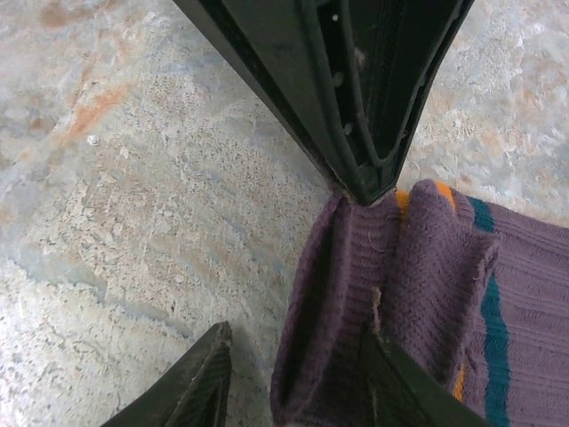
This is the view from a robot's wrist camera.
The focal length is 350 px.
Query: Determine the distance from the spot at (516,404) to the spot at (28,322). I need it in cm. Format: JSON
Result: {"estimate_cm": 14.5}
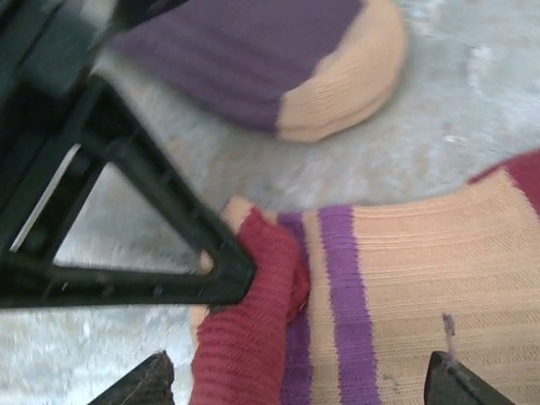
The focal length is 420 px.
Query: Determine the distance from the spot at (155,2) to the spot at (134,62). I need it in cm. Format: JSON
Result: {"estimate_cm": 9.1}
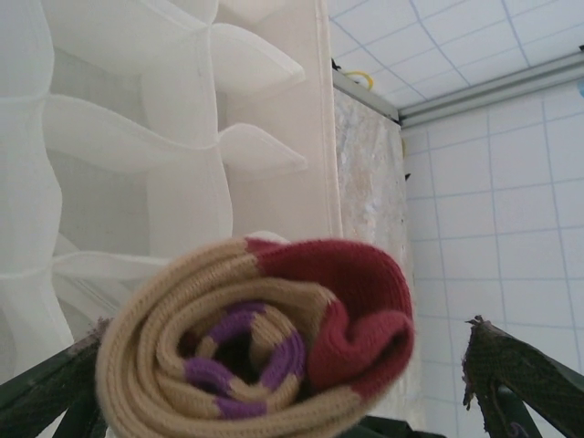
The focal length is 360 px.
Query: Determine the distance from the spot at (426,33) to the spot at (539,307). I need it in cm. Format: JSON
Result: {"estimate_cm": 42.6}
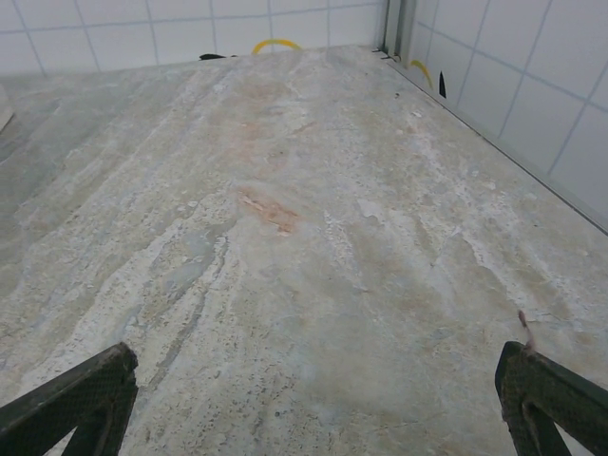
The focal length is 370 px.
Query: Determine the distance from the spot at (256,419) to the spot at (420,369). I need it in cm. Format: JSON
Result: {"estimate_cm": 6.9}
